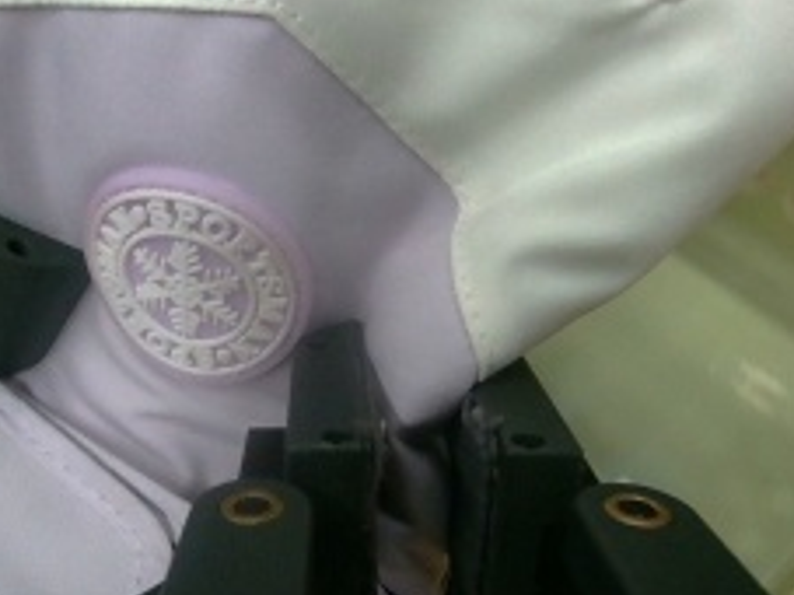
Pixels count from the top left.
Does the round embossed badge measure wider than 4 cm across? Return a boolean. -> False
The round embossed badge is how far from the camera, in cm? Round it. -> Depth: 8 cm.
